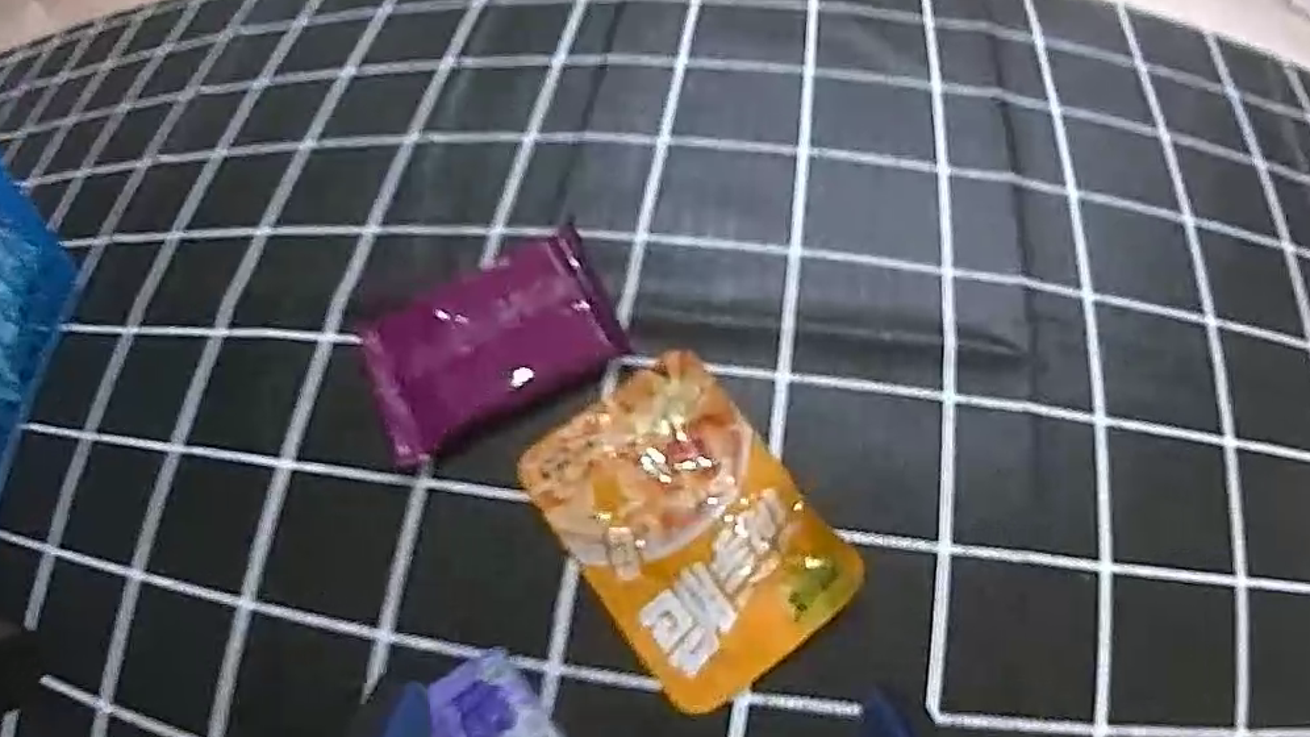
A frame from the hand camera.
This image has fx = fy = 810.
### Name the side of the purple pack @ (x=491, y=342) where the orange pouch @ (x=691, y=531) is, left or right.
right

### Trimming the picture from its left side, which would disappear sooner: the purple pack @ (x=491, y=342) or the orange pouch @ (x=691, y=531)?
the purple pack

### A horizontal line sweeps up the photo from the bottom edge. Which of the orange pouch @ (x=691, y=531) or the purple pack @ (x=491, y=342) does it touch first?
the orange pouch

